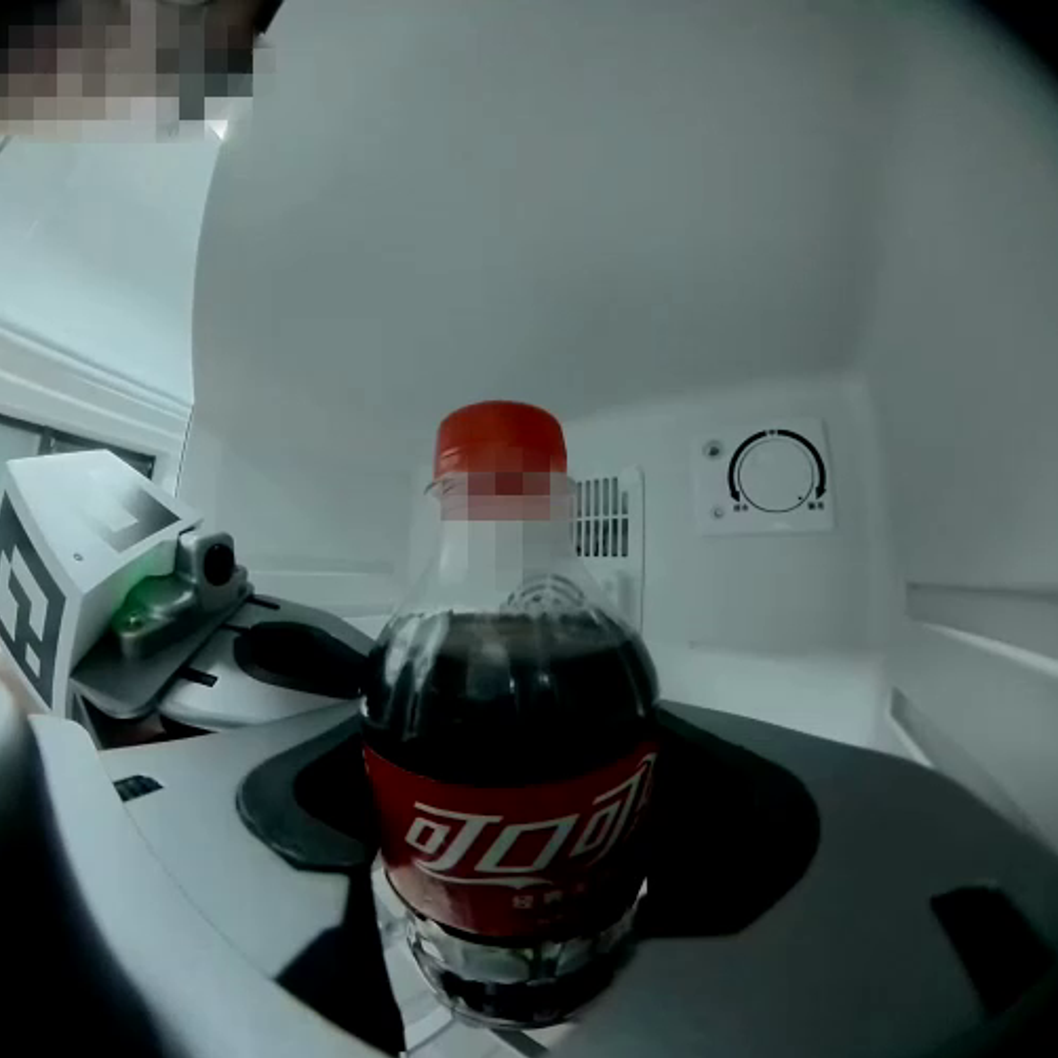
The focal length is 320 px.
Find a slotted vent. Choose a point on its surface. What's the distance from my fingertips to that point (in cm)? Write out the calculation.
Where the fingertips would meet: at (499, 687), depth ~ 10.7 cm
Slotted vent: at (603, 504), depth ~ 18.0 cm
Forward = object depth - fingertip depth = 18.0 - 10.7 = 7.3 cm
Right of the fingertips ~ 5.6 cm
Down from the fingertips ~ -7.2 cm
Straight-line distance = sqrt(forward**2 + right**2 + down**2) = sqrt(7.3**2 + 5.6**2 + (-7.2)**2) = 11.7 cm
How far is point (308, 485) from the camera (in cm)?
23.3
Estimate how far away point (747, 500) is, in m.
0.13
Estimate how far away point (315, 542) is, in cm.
24.0
